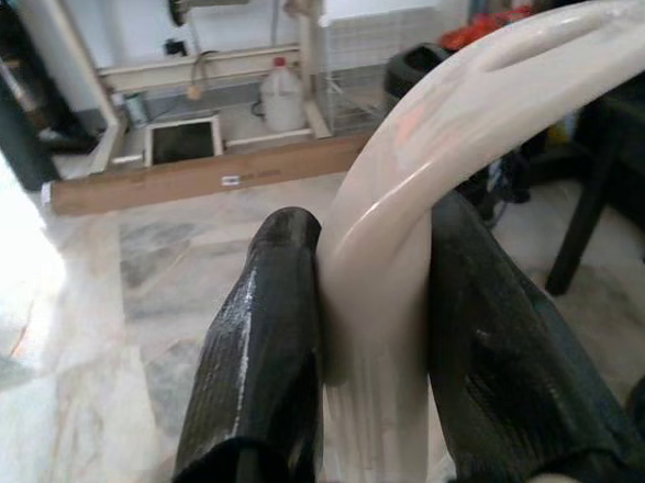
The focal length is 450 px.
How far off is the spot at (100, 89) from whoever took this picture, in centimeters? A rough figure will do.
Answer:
146 cm
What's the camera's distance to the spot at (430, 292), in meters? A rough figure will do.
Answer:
0.07 m
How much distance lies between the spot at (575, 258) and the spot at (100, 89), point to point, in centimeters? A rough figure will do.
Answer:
147 cm
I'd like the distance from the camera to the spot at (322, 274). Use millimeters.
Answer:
70 mm
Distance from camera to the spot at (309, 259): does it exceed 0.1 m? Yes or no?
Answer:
no
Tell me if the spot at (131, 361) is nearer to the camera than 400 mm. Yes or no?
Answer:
no
